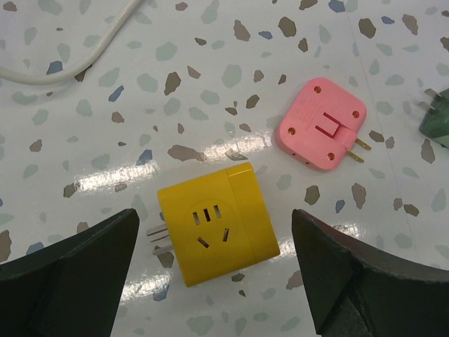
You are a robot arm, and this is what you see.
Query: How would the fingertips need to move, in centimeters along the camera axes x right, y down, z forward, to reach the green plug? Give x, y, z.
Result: (17.3, -6.4, 6.4)
